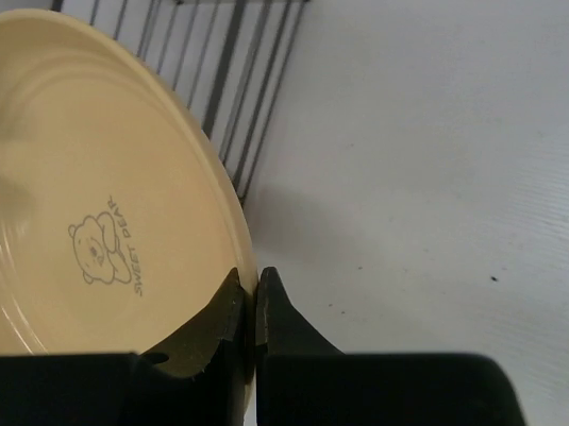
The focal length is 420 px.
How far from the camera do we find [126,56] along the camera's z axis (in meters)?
0.14

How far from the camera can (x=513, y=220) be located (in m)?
0.28

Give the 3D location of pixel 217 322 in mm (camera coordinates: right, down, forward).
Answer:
(-15, 24, 93)

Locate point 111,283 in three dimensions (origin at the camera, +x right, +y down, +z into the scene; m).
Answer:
(-0.079, 0.032, 0.188)

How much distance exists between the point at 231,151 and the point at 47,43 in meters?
0.25

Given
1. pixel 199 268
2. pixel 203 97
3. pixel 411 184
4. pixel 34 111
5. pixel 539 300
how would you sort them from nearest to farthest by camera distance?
pixel 199 268 < pixel 34 111 < pixel 539 300 < pixel 411 184 < pixel 203 97

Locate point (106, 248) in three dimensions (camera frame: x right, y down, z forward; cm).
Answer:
(-8.0, 1.6, 18.6)

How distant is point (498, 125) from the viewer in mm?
285

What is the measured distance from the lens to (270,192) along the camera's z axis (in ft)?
1.24

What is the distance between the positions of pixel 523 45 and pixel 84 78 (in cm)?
27.1

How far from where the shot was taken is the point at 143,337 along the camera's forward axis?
0.595 ft

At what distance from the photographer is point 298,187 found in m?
0.36

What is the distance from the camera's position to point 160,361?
6.9 cm

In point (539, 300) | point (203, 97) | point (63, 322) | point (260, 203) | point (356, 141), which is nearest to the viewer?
point (63, 322)

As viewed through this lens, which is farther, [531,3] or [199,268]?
[531,3]

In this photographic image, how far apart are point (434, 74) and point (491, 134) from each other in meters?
0.06

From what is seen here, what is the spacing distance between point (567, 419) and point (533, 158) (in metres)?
0.16

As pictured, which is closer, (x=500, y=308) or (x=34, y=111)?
(x=34, y=111)

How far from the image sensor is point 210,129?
0.42 m

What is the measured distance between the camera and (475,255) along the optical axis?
284mm

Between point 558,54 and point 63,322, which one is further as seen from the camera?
point 558,54

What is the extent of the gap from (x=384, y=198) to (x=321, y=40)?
0.493 feet

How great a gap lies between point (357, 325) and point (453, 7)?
9.62 inches
